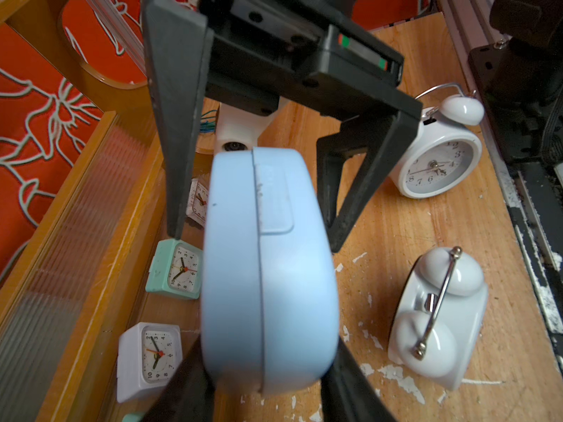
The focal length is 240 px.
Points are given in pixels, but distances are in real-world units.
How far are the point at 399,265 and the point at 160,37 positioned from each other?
28.1cm

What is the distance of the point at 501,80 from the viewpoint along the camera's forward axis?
0.304m

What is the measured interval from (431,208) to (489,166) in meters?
0.081

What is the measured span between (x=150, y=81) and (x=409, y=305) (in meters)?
0.197

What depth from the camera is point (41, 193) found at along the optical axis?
0.432 metres

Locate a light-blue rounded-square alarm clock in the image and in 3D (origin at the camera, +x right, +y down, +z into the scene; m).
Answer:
(267, 278), at (-0.004, 0.018, 0.068)

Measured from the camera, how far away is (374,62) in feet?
0.345

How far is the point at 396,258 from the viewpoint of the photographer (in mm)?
275

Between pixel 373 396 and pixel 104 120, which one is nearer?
pixel 373 396

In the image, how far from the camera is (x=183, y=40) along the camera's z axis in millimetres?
75

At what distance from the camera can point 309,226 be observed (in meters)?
0.077

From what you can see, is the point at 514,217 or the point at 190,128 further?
the point at 514,217

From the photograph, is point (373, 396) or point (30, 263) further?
point (30, 263)

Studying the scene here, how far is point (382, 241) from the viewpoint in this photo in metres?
0.288

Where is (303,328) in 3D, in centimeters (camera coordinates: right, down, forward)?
(0.6, 3.1, 6.8)

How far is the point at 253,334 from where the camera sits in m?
0.066

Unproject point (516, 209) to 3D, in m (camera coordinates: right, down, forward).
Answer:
(0.244, -0.002, 0.265)

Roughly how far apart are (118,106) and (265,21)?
32.8 centimetres
